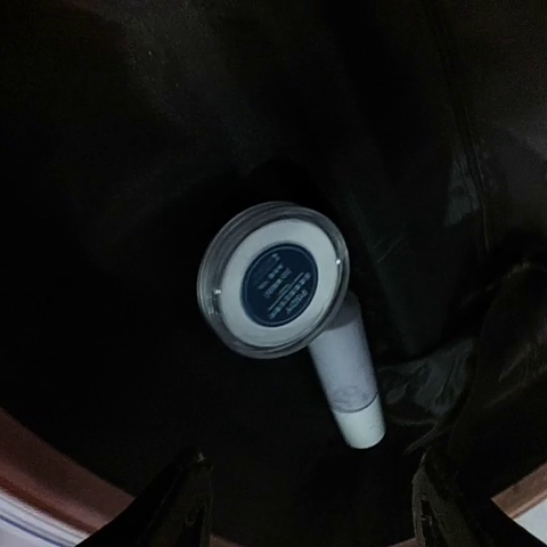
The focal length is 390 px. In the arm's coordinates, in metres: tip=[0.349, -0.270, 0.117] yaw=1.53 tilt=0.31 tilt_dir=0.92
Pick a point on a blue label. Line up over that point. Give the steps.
Blue label: at (272, 276)
Where the gripper would land: (268, 303)
Gap right in the image ≈ 0.003 m
Gap up in the image ≈ 0.009 m
Image right, in the arm's axes = (cos(yaw), sin(yaw)) = (cos(1.53), sin(1.53)) = (0.041, 0.999)
Image up, in the arm's axes = (-sin(yaw), cos(yaw)) = (-0.999, 0.041)
Move = gap right × image right + gap up × image up = 0.003 × (0.041, 0.999) + 0.009 × (-0.999, 0.041) = (-0.009, 0.003) m
Goal = tip + move = (0.349, -0.270) + (-0.009, 0.003) = (0.340, -0.267) m
Length of the move = √((-0.009)² + 0.003²) = 0.009 m
Lined up already (within 0.02 m)? 0.009 < 0.02, so yes
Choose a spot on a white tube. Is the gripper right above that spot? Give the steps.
White tube: at (348, 382)
Where the gripper would land: (268, 303)
Gap right in the image ≈ 0.038 m
Gap up in the image ≈ -0.071 m
Image right, in the arm's axes = (cos(yaw), sin(yaw)) = (cos(1.53), sin(1.53)) = (0.041, 0.999)
Image up, in the arm's axes = (-sin(yaw), cos(yaw)) = (-0.999, 0.041)
Move = gap right × image right + gap up × image up = 0.038 × (0.041, 0.999) + (-0.071) × (-0.999, 0.041) = (0.072, 0.035) m
Goal = tip + move = (0.349, -0.270) + (0.072, 0.035) = (0.421, -0.235) m
Length of the move = √(0.072² + 0.035²) = 0.080 m
Lined up (within 0.02 m)? 0.080 ≥ 0.02, so no
